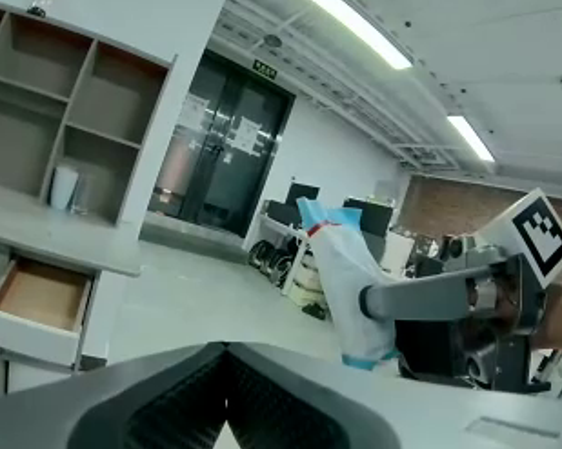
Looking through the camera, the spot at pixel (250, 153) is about 411.4cm away.
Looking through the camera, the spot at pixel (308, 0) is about 224.5cm away.
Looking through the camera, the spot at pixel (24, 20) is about 48.6cm away.
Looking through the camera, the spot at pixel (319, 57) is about 312.9cm away.
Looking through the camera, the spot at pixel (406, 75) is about 277.6cm away.
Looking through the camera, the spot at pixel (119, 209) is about 81.5cm away.
